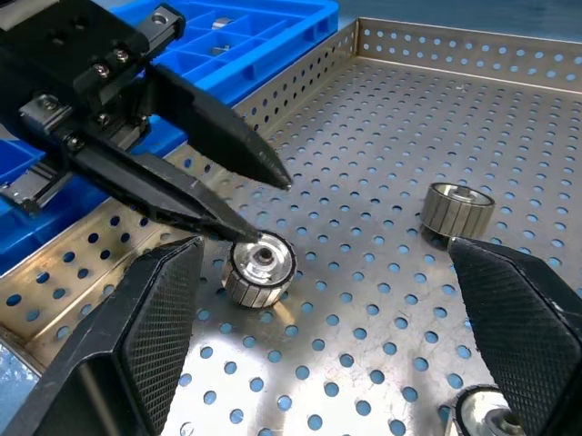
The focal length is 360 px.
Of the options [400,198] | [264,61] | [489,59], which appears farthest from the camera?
[489,59]

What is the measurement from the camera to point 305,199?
0.817 ft

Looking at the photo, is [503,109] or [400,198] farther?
[503,109]

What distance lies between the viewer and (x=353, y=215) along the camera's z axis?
23.6cm

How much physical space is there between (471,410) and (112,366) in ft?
0.421

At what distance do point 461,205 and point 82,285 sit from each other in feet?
0.701

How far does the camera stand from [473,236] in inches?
8.09

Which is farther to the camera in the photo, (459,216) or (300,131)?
(300,131)

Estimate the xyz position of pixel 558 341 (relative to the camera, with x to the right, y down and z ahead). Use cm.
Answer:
(4.7, 2.0, 6.1)

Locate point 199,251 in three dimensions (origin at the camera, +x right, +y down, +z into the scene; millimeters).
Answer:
(-24, 8, 99)

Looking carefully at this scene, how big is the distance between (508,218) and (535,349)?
186 mm

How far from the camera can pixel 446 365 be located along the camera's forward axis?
0.165 meters

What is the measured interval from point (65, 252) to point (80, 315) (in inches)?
1.38

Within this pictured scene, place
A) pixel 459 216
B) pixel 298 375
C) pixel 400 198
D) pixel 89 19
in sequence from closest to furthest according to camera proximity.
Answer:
pixel 89 19 < pixel 298 375 < pixel 459 216 < pixel 400 198

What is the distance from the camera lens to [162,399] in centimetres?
6.9

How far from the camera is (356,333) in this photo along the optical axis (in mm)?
180

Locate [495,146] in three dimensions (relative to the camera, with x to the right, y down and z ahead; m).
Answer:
(0.162, -0.058, 0.276)

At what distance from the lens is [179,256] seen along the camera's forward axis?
8.4 centimetres

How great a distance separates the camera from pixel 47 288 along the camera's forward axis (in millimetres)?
182

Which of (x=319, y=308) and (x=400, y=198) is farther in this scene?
(x=400, y=198)

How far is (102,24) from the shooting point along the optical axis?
129 mm

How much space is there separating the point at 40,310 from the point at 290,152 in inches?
7.65

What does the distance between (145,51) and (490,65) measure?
13.33 inches
